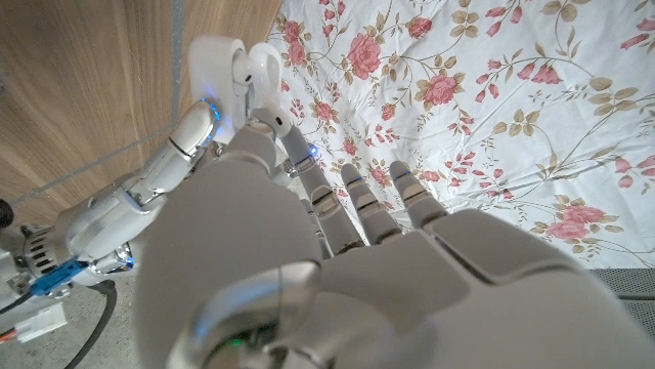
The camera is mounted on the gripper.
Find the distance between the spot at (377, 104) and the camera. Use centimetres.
Its depth is about 57 centimetres.
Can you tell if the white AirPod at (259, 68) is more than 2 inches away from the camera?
yes
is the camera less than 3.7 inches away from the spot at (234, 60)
no
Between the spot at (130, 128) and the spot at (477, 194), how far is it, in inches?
roughly 31 inches
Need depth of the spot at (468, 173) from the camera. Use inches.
Roughly 21 inches from the viewpoint.
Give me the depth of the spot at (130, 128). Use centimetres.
Around 48 centimetres.
